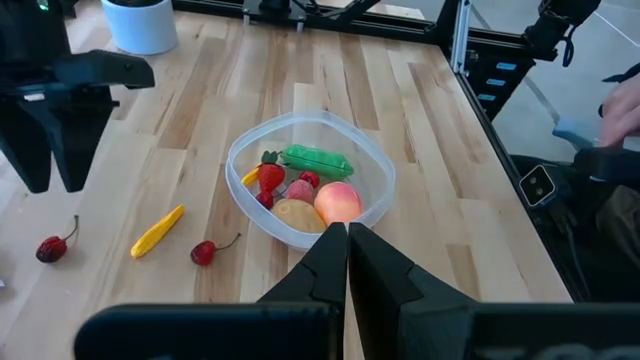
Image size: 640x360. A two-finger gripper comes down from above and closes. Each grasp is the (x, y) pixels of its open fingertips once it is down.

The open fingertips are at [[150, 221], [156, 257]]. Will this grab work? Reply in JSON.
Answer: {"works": false, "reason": "slips"}

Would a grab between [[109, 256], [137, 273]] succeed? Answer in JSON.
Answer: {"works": false, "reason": "misses"}

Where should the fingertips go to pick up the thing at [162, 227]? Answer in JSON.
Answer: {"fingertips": [[148, 223], [173, 240]]}

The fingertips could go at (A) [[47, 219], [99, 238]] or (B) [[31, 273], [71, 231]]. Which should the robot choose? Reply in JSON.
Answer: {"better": "B", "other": "misses"}

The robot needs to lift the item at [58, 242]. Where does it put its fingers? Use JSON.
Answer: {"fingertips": [[33, 247], [75, 254]]}

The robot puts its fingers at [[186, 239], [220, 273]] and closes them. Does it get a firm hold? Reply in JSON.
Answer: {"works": true}

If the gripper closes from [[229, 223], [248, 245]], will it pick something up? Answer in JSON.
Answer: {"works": false, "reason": "misses"}

